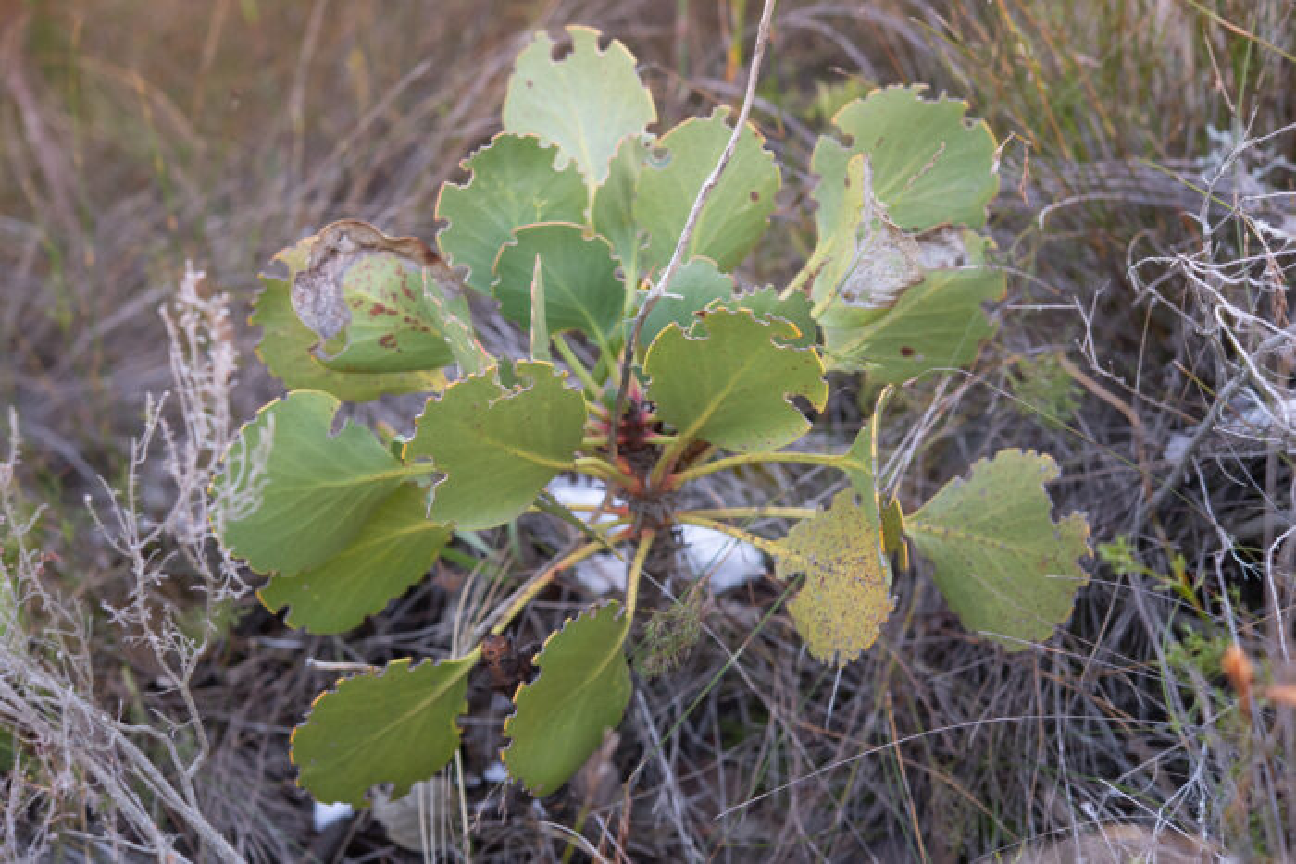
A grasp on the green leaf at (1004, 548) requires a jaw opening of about 7 centimetres.
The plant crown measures 33 centimetres across.
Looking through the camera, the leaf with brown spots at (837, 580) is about 56 centimetres away.
